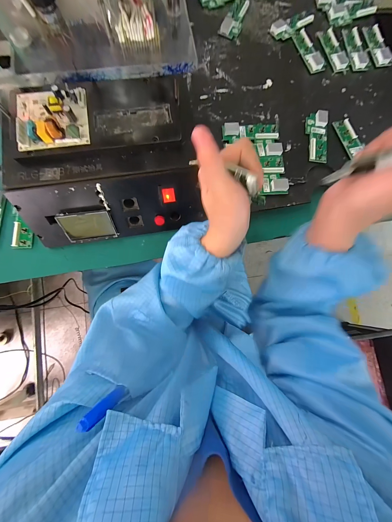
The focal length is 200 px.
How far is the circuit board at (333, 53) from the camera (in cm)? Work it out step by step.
Opposite edges: (324, 31), (343, 73)
Actual span ≈ 9.3 cm
Apparent span = √((343 − 324)² + (73 − 31)²) = 46 px
Depth = focal length × actual span ÷ apparent span = 200 × 9.3 ÷ 46 = 40.4 cm
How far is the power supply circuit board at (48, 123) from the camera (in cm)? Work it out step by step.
Opposite edges: (15, 119), (88, 119)
Actual span ≈ 9.3 cm
Apparent span = 88 − 15 = 73 px
Depth = focal length × actual span ÷ apparent span = 200 × 9.3 ÷ 73 = 25.5 cm
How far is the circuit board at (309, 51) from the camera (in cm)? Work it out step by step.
Opposite edges: (297, 30), (320, 72)
Actual span ≈ 9.5 cm
Apparent span = √((320 − 297)² + (72 − 30)²) = 48 px
Depth = focal length × actual span ÷ apparent span = 200 × 9.5 ÷ 48 = 39.6 cm
